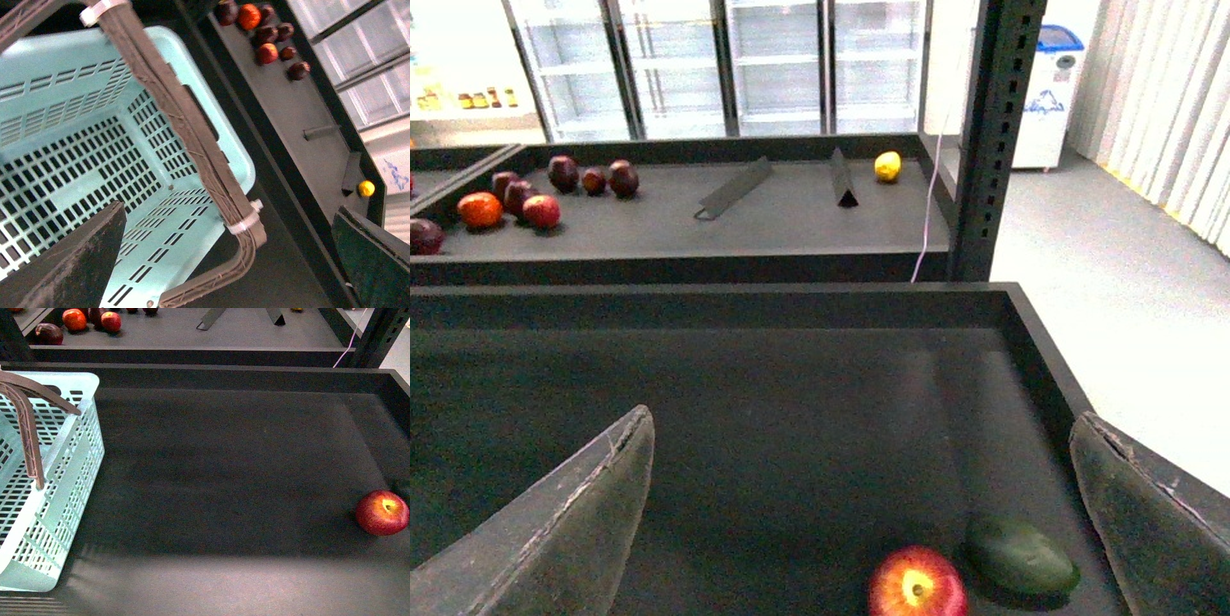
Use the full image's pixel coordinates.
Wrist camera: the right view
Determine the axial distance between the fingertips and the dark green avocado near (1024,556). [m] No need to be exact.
0.20m.
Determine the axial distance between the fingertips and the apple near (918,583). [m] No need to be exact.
0.17m.
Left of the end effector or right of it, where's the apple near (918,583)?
Right.
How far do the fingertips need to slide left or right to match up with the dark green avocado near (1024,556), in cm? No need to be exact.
Right 17cm.
